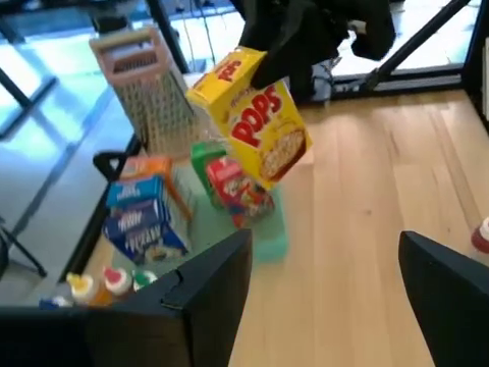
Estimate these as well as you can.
Which side edge, right or left, would the box at pixel (143, 229) leave the frame through if it took the longest horizontal path out? -> Right
Would it be wrong to say the box at pixel (143, 229) is in the left half of the picture? -> No
I want a half-size crop that excludes the bottle at pixel (91, 295). Which half do I discard, left or right? -> Left
